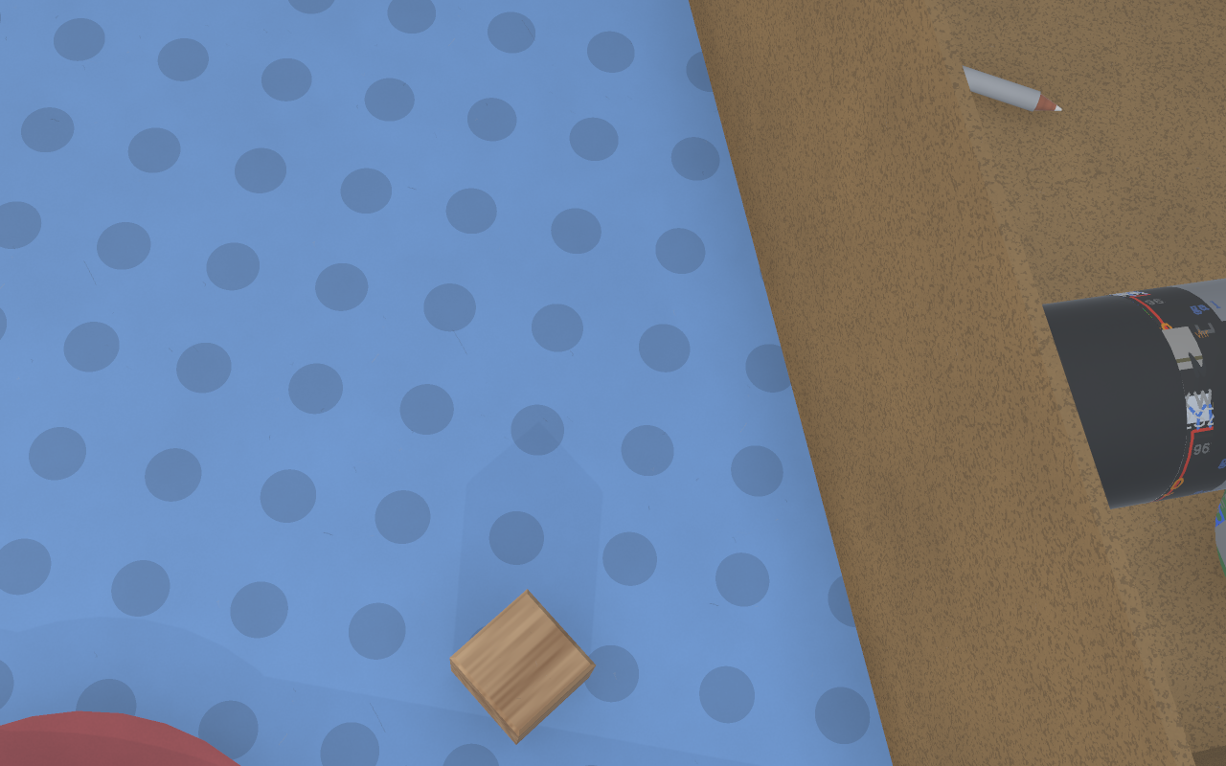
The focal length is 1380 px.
The spot at (1152, 371) sits 18.2 inches from the camera.
The cube at (521, 666) sits 19.6 inches from the camera.
The spot at (348, 642) sits 20.9 inches from the camera.
The spot at (455, 484) sits 21.9 inches from the camera.
The spot at (1063, 702) sits 14.8 inches from the camera.
The spot at (850, 441) sits 20.4 inches from the camera.
The distance from the camera to the spot at (1194, 33) is 26.0 inches.
